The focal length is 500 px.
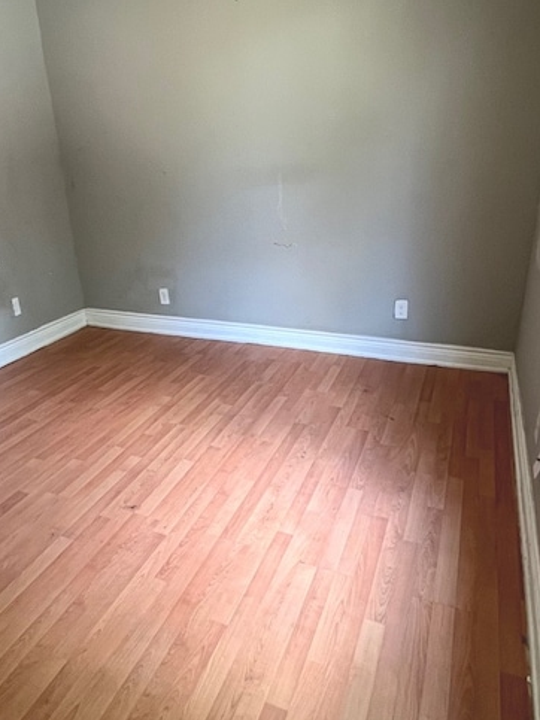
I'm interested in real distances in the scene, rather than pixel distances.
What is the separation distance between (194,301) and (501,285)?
6.58 ft

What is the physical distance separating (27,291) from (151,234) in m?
0.95

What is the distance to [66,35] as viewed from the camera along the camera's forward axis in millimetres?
3163

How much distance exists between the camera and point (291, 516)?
194 centimetres

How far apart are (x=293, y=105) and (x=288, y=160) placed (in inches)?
12.0

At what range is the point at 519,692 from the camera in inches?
52.3

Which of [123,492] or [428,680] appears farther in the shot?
[123,492]

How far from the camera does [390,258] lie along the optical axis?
3006mm

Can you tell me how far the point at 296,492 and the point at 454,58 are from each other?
7.54ft

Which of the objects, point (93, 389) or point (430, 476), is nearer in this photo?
point (430, 476)

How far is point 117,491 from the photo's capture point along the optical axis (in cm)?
211

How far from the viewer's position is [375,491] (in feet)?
6.78

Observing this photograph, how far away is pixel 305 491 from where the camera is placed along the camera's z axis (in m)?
2.08

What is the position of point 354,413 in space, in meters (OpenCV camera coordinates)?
(0.44, 0.28, 2.64)

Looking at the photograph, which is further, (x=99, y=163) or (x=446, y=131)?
(x=99, y=163)

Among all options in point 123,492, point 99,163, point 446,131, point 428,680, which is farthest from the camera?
point 99,163

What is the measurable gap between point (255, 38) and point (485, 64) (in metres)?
1.26

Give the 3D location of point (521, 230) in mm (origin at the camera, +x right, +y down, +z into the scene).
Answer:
(1354, -706, 2716)

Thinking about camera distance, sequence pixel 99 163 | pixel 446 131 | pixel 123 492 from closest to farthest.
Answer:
pixel 123 492 → pixel 446 131 → pixel 99 163

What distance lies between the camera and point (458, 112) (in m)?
2.62

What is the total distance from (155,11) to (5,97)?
43.0 inches

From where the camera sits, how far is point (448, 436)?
2419 millimetres

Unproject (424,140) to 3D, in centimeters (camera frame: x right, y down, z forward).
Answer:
(84, -120, 272)
